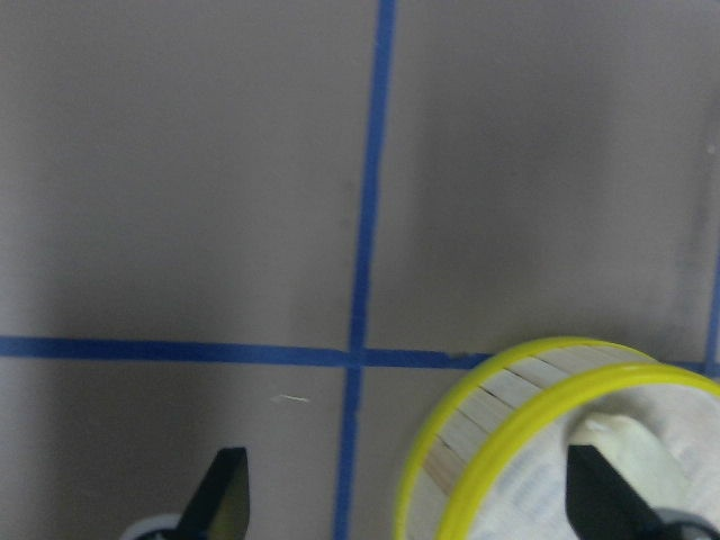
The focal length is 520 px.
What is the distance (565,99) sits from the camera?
30.1cm

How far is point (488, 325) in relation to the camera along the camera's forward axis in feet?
0.994

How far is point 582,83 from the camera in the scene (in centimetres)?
30.3

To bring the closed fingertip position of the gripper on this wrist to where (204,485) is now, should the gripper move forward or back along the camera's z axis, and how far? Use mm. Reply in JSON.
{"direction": "back", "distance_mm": 36}

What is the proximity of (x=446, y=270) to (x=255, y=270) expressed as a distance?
0.105 metres

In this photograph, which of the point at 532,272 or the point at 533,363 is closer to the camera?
the point at 533,363

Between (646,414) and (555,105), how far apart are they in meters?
0.185

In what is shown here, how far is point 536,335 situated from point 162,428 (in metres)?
0.215

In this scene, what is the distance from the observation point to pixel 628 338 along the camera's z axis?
12.91 inches

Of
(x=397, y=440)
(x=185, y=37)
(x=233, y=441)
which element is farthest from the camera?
(x=397, y=440)

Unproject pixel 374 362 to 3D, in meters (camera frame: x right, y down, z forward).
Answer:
(0.005, 0.052, 0.289)

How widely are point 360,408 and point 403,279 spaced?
76mm

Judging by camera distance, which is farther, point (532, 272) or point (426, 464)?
point (532, 272)

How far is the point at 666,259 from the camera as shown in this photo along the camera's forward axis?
1.081 ft

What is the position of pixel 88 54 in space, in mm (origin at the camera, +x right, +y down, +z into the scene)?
(-128, -99, 240)

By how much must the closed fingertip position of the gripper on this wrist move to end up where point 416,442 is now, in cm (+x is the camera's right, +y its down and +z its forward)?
(1.8, 4.0, 13.5)

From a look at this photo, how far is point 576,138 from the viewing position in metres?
0.305

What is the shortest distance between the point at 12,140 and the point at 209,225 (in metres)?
0.094

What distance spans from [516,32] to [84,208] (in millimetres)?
245

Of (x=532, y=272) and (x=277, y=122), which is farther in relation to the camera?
(x=532, y=272)

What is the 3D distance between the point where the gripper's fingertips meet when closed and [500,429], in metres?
0.099

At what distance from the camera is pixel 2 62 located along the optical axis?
0.232 m

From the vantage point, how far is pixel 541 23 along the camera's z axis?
0.293 metres

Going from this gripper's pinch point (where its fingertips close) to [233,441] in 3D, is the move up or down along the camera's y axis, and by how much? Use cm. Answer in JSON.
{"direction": "down", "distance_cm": 3.3}

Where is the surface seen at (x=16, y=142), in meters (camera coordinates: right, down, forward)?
(-0.159, -0.058, 0.237)

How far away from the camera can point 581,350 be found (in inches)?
11.51

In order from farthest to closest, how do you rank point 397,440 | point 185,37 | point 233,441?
point 397,440 > point 233,441 > point 185,37
